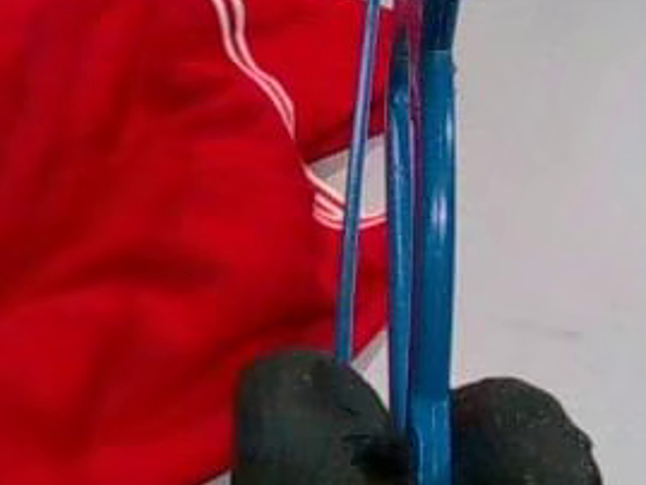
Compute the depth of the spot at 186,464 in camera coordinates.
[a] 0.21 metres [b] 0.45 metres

a

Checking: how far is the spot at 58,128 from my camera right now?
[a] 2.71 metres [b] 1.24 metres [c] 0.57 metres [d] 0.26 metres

d

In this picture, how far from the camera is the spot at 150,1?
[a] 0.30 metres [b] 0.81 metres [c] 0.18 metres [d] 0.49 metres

a

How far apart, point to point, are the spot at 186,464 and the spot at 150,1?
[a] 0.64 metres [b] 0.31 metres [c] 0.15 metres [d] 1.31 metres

c

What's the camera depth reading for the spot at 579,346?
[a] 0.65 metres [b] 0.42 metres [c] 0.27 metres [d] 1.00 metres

c

